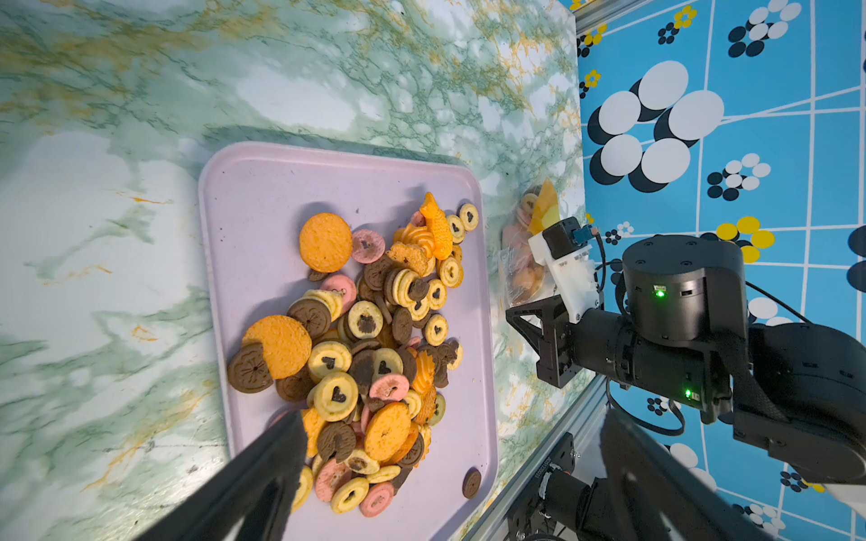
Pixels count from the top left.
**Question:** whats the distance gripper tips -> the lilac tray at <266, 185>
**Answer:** 204 millimetres

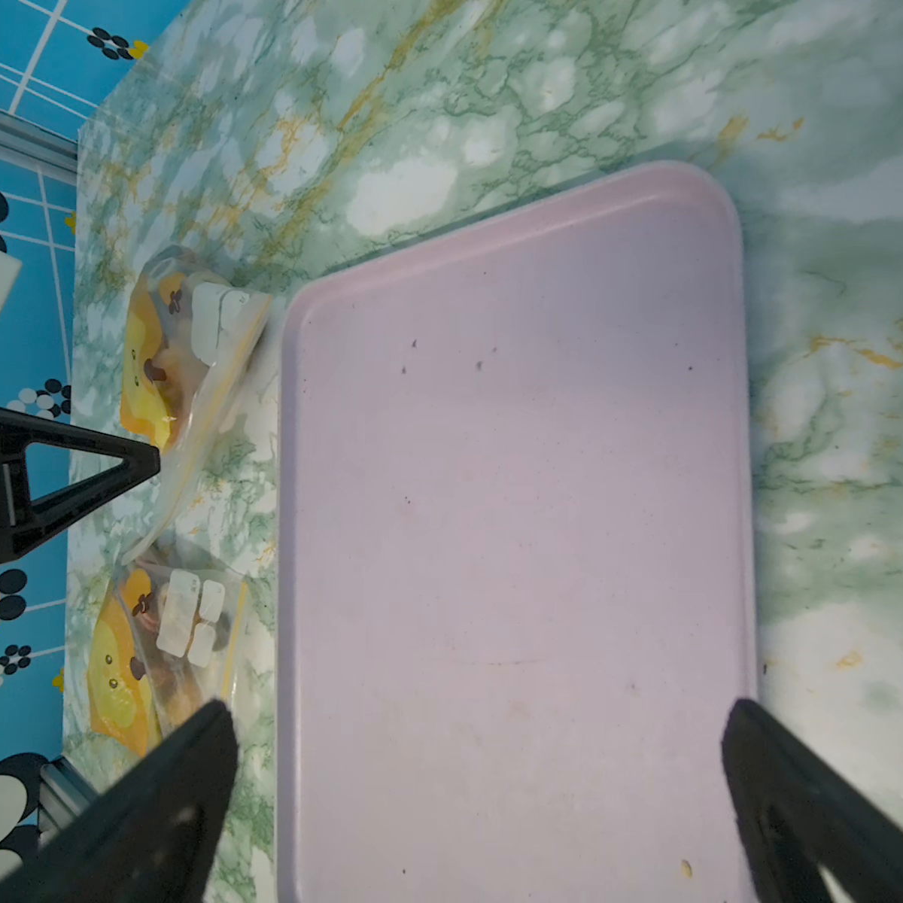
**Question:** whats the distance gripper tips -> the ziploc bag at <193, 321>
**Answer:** 351 millimetres

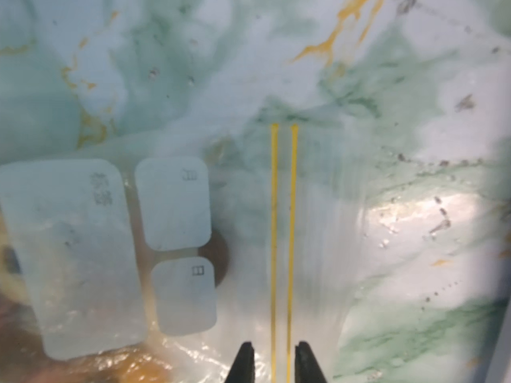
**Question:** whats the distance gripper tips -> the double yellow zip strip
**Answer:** 74 millimetres

